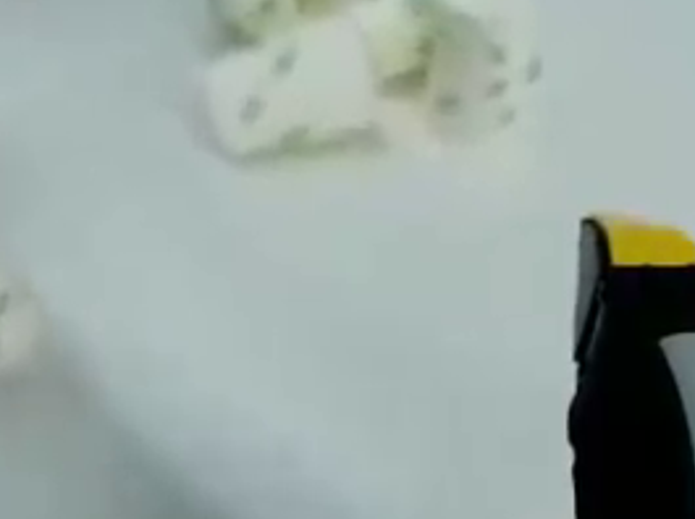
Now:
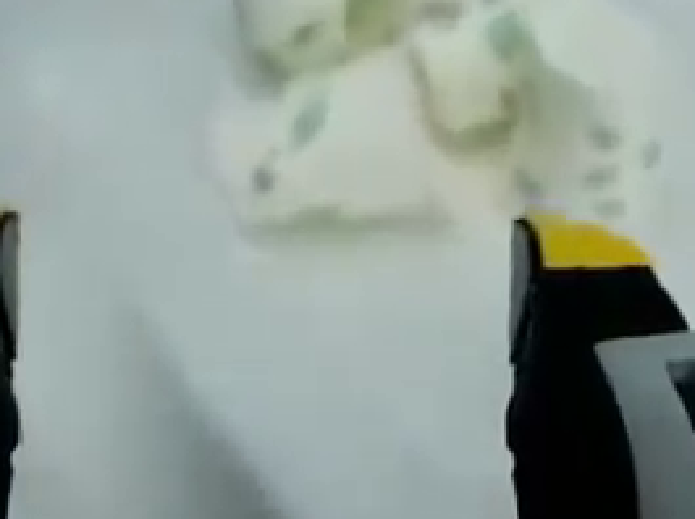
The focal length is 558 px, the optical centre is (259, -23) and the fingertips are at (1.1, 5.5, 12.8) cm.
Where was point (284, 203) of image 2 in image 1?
[267, 127]
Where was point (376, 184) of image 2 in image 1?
[336, 107]
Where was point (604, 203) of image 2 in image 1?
[502, 113]
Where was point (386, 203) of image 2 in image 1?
[343, 126]
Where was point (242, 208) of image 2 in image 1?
[233, 136]
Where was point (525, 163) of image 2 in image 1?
[440, 91]
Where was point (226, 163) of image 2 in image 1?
[220, 100]
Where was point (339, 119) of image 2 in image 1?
[306, 62]
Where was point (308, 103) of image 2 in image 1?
[283, 49]
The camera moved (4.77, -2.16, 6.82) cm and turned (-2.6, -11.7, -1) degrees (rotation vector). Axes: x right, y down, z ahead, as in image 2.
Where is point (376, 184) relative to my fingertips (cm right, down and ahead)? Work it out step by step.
Match in image 1: (336, 107)
Lens distortion: too large to triangulate
Depth: about 18.4 cm
Right of the camera: about 4.1 cm
Down from the camera: about 7.3 cm
From the fingertips = (right, down, depth) - fingertips = (4.1, 7.3, 18.4) - (1.1, 5.5, 12.8) = (3.0, 1.8, 5.6) cm
Would closing now pinch that exact spot? no
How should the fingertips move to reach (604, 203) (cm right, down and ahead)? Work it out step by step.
Match in image 1: (502, 113)
Lens distortion: too large to triangulate
Depth: about 15.9 cm
Right of the camera: about 12.3 cm
Down from the camera: about 8.1 cm
From the fingertips = (right, down, depth) - fingertips = (12.3, 8.1, 15.9) - (1.1, 5.5, 12.8) = (11.2, 2.6, 3.1) cm
Would closing now pinch that exact spot? no
